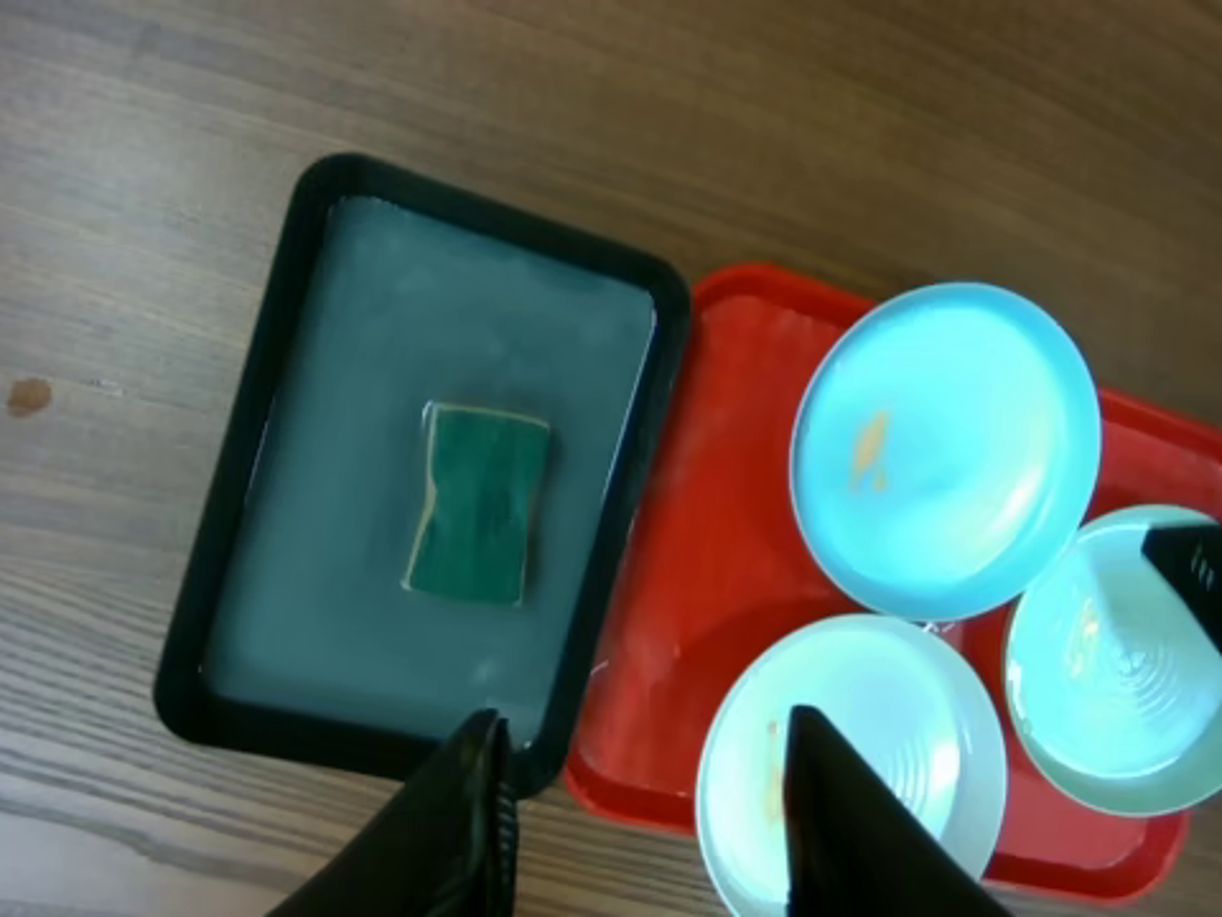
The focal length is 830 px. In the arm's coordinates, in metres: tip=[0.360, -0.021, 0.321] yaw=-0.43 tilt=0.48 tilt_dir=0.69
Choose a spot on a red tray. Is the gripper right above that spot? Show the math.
Red tray: pixel (719, 587)
Where the gripper would land: (507, 510)
Error right in the image ≈ 0.114 m
Error up in the image ≈ -0.045 m
Image right, in the arm's axes = (cos(yaw), sin(yaw)) = (cos(-0.43), sin(-0.43)) = (0.909, -0.417)
Image up, in the arm's axes = (-sin(yaw), cos(yaw)) = (0.417, 0.909)
Move = error right * image right + error up * image up = 0.114 * (0.909, -0.417) + (-0.045) * (0.417, 0.909) = (0.085, -0.088) m
New position = tip + move = (0.360, -0.021) + (0.085, -0.088) = (0.445, -0.109) m
Length of the move = sqrt(0.085^2 + (-0.088)^2) = 0.122 m
Lined up (within 0.02 m)? 0.122 >= 0.02, so no
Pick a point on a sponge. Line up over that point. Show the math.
Sponge: pixel (487, 444)
Where the gripper would land: (507, 510)
Error right in the image ≈ -0.010 m
Error up in the image ≈ 0.032 m
Image right, in the arm's axes = (cos(yaw), sin(yaw)) = (cos(-0.43), sin(-0.43)) = (0.909, -0.417)
Image up, in the arm's axes = (-sin(yaw), cos(yaw)) = (0.417, 0.909)
Move = error right * image right + error up * image up = -0.010 * (0.909, -0.417) + 0.032 * (0.417, 0.909) = (0.004, 0.033) m
New position = tip + move = (0.360, -0.021) + (0.004, 0.033) = (0.364, 0.012) m
Length of the move = sqrt(0.004^2 + 0.033^2) = 0.033 m
Lined up before moving (within 0.02 m)? 0.033 >= 0.02, so no
